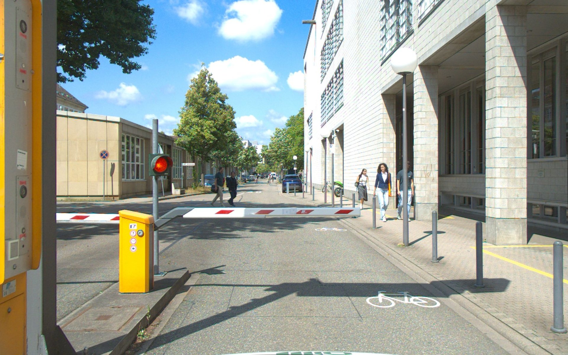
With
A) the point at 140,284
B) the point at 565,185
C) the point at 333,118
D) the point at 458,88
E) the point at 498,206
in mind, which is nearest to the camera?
the point at 140,284

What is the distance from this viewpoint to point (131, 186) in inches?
1339

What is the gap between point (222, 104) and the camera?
47433 millimetres

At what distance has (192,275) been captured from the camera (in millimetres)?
7068

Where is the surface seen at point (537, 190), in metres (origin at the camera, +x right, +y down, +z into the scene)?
(6.84, 0.43, 13.11)

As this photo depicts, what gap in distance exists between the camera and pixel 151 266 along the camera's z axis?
562 cm

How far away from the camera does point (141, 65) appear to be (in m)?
19.0

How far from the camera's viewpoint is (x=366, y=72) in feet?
79.0

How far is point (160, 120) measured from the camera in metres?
6.63

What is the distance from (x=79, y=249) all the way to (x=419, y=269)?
21.7 feet

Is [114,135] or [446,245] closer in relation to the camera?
[446,245]

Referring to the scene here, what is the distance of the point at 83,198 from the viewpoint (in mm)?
30486

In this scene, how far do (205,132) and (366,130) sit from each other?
2058cm

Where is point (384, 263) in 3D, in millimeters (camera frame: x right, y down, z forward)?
(1682, 1480, 8367)

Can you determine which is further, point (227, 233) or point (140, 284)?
point (227, 233)

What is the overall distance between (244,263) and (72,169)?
25.9 meters

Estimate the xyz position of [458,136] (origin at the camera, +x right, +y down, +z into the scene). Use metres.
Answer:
(6.76, -1.46, 19.03)

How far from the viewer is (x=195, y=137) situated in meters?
40.4

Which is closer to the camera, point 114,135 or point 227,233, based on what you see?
point 227,233

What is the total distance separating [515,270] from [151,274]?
5404mm

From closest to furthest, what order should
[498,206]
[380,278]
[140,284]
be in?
[140,284]
[380,278]
[498,206]

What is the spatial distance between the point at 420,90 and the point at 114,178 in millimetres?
21828

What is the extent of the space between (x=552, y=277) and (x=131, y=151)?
3183 centimetres
